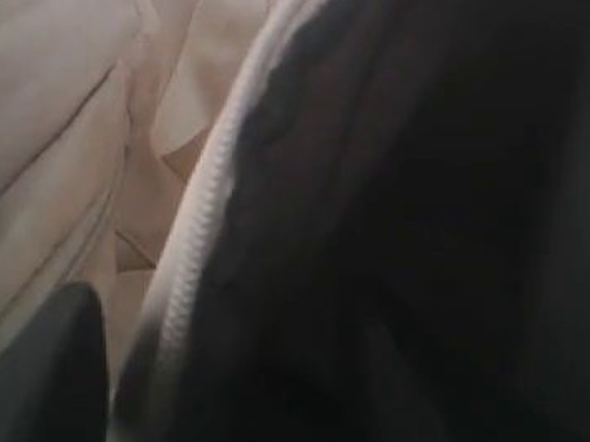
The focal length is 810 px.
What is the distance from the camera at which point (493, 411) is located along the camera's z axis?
86 mm

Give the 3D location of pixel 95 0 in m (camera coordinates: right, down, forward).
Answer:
(-0.060, -0.066, 0.236)

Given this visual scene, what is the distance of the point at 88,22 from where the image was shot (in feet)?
0.77

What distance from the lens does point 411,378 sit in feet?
0.30

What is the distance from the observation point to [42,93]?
0.23 m

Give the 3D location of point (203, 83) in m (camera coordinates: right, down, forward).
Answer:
(-0.035, -0.053, 0.312)

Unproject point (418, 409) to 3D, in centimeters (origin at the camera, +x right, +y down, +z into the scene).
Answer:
(1.2, 1.9, 8.6)

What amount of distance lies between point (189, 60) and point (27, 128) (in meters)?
0.11

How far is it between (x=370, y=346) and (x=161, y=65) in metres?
0.19

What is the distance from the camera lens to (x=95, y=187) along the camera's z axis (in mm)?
230

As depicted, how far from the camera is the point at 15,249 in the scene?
212mm

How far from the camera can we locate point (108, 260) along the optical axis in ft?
0.80

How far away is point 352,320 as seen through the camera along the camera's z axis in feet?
0.35

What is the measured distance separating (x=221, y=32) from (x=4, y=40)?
12.4 cm

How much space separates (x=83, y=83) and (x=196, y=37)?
10.5 cm

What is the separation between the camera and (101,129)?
234 millimetres

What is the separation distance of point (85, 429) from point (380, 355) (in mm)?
38
